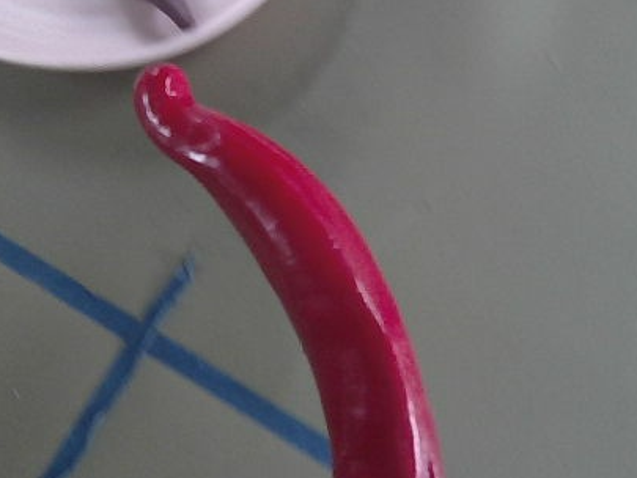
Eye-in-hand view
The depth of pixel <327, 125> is 33 cm.
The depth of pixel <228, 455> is 30 cm.
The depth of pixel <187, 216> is 32 cm.
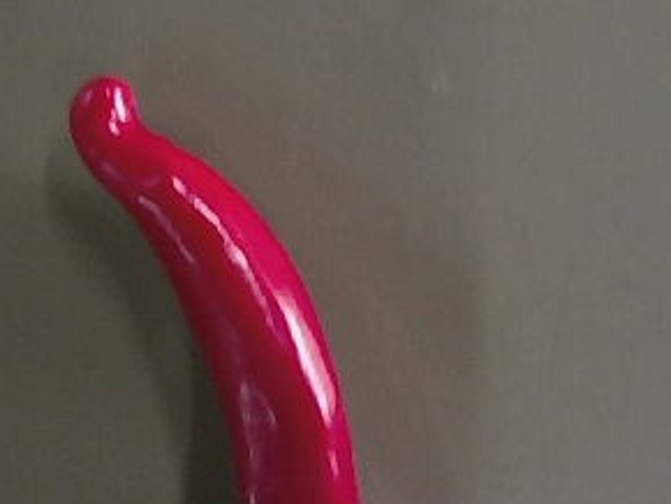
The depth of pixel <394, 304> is 20 cm.
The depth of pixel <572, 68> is 20 cm.
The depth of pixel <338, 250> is 20 cm.
